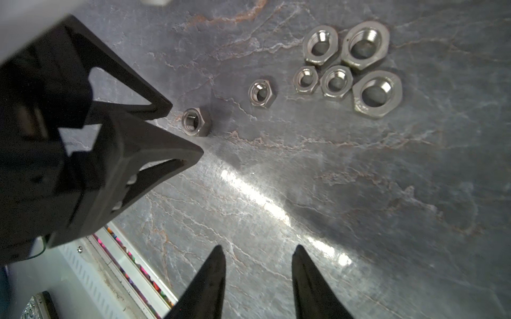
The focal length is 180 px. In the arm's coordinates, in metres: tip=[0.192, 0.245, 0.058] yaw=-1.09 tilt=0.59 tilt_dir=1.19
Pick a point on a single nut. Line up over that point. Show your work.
Single nut: pixel (262, 93)
Where the gripper would land: (282, 224)
Error right in the image ≈ -0.016 m
Error up in the image ≈ 0.094 m
Image right, in the arm's axes = (cos(yaw), sin(yaw)) = (cos(-1.09), sin(-1.09)) = (0.462, -0.887)
Image up, in the arm's axes = (-sin(yaw), cos(yaw)) = (0.887, 0.462)
Move = error right × image right + error up × image up = -0.016 × (0.462, -0.887) + 0.094 × (0.887, 0.462) = (0.076, 0.058) m
Target = tip + move = (0.192, 0.245) + (0.076, 0.058) = (0.268, 0.303) m
Length of the move = √(0.076² + 0.058²) = 0.096 m
Lined up already (within 0.02 m)? 0.096 ≥ 0.02, so no
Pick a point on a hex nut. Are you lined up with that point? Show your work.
Hex nut: pixel (196, 122)
Where the gripper would land: (282, 224)
Error right in the image ≈ -0.081 m
Error up in the image ≈ 0.076 m
Image right, in the arm's axes = (cos(yaw), sin(yaw)) = (cos(-1.09), sin(-1.09)) = (0.462, -0.887)
Image up, in the arm's axes = (-sin(yaw), cos(yaw)) = (0.887, 0.462)
Move = error right × image right + error up × image up = -0.081 × (0.462, -0.887) + 0.076 × (0.887, 0.462) = (0.030, 0.107) m
Target = tip + move = (0.192, 0.245) + (0.030, 0.107) = (0.222, 0.352) m
Length of the move = √(0.030² + 0.107²) = 0.111 m
Lined up (within 0.02 m)? 0.111 ≥ 0.02, so no
